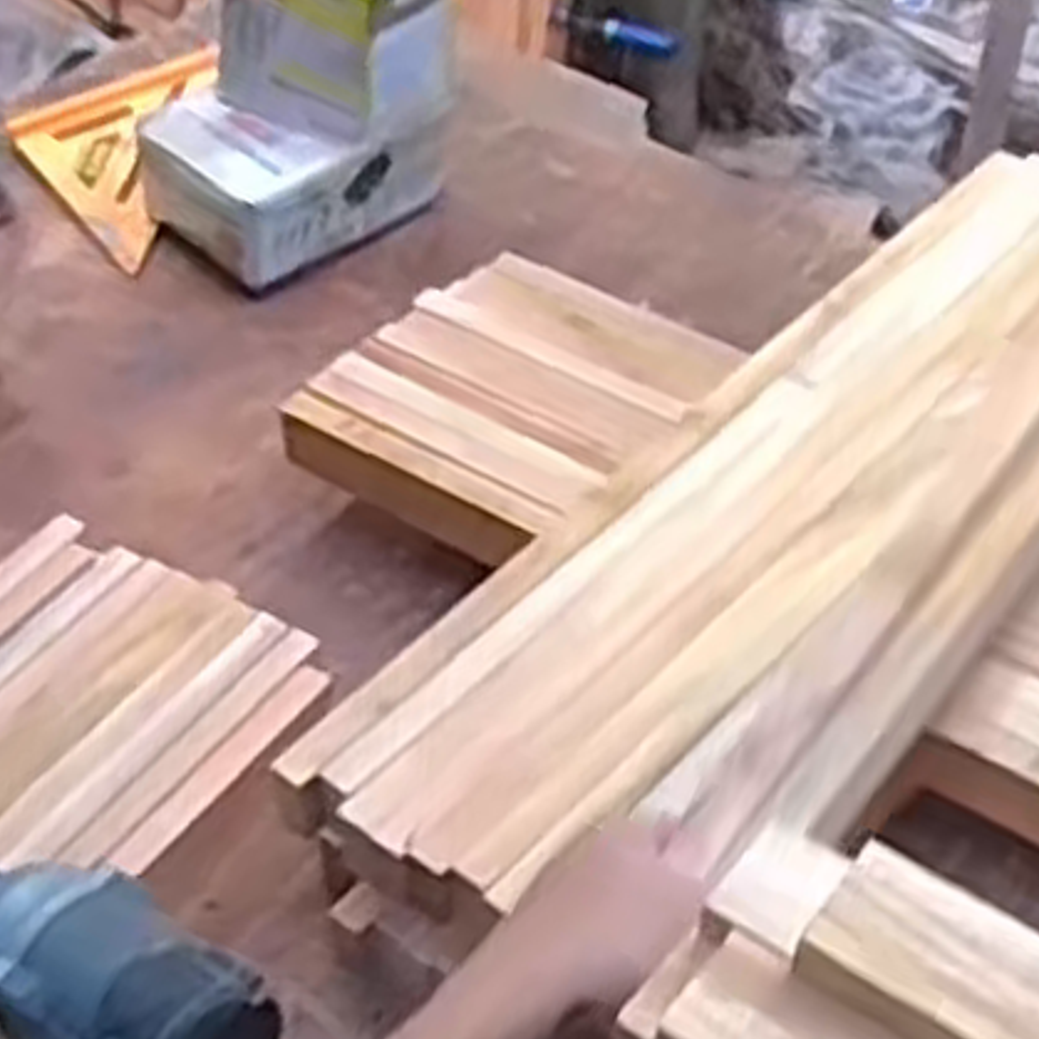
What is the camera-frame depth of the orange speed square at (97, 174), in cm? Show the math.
Edges: (136, 69), (136, 275)
Real span parallel to the image plane ≈ 14.6 cm
Span in pixels = 275 - 69 = 206 px
Focal length ≈ 1750 px
Depth = focal length × real span / span in pixels = 1750 × 14.6 / 206 = 124.0 cm
